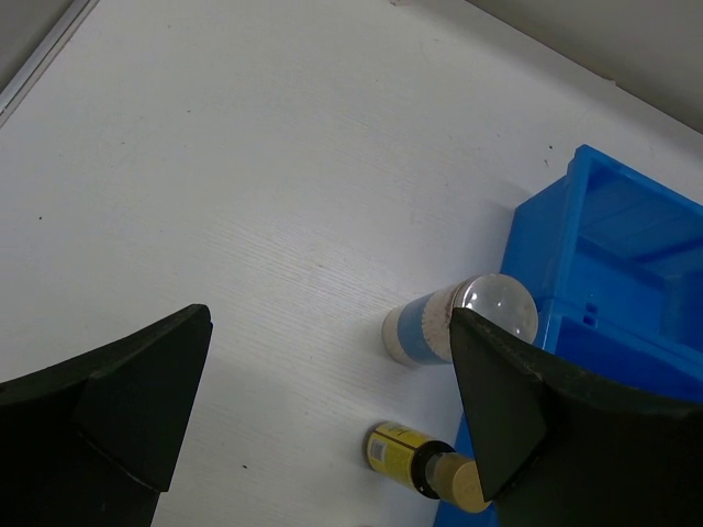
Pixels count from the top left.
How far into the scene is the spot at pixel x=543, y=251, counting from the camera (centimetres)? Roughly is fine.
39 centimetres
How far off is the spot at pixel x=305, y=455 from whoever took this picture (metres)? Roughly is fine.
0.37 metres
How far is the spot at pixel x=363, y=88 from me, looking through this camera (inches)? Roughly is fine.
19 inches
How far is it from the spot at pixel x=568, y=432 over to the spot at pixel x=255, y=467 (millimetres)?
336 millimetres
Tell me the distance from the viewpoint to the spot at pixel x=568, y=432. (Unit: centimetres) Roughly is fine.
7 centimetres
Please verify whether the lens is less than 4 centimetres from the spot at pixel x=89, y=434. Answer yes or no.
no
